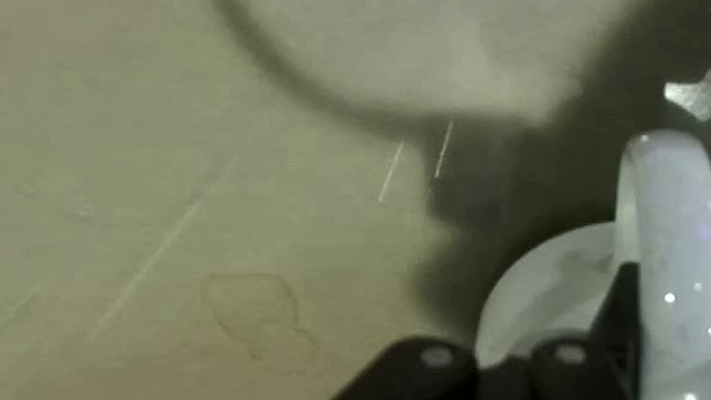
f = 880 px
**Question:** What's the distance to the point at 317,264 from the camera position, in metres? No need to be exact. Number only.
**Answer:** 0.25

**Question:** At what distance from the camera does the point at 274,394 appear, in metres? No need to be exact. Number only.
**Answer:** 0.27

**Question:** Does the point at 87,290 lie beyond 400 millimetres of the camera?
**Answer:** no

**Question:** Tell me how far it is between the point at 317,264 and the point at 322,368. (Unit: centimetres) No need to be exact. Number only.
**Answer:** 4

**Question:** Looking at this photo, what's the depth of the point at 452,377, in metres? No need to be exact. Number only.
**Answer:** 0.12

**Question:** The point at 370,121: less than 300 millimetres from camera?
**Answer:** yes

